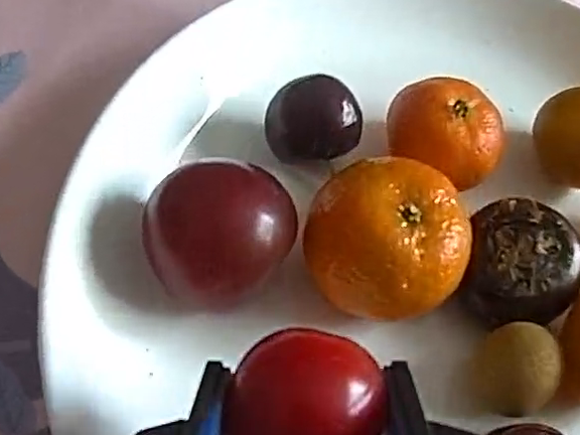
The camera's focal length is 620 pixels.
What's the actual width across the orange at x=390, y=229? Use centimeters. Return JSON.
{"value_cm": 4.4}
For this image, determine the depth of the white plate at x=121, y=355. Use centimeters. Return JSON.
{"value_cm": 14.9}
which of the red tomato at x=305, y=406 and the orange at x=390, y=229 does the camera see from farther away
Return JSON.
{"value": "orange"}
